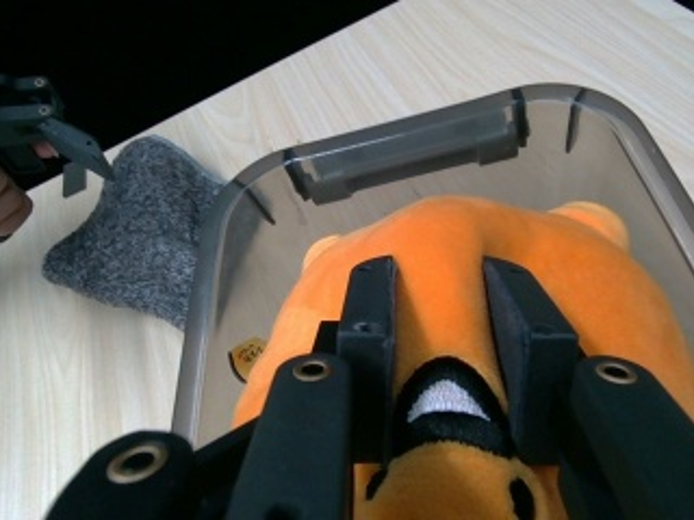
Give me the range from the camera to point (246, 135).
42.1 centimetres
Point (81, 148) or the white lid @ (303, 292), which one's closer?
white lid not found
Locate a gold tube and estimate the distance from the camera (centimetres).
gold tube not found
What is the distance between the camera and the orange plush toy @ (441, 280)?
9.5 centimetres
